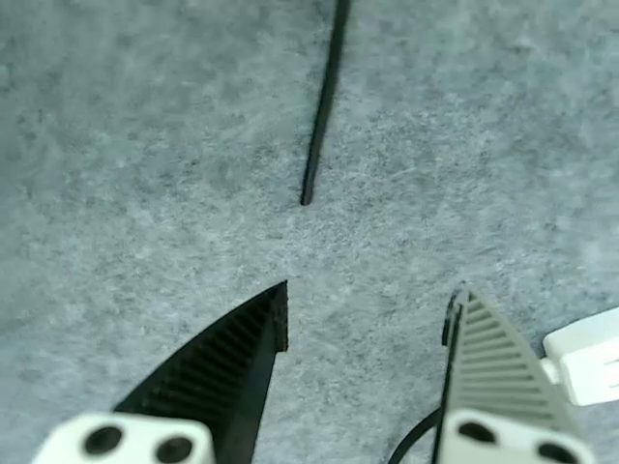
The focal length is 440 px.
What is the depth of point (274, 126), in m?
0.145
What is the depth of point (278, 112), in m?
0.143
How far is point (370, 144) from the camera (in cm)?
14.8
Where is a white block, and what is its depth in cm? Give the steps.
Position in the image: (584, 358)
Edges: (579, 320), (579, 405)
Size in the image = 405 - 320 = 85 px
Actual size: about 3.4 cm
Depth = focal length * actual size / size in the image = 440 * 3.4 / 85 = 17.6 cm
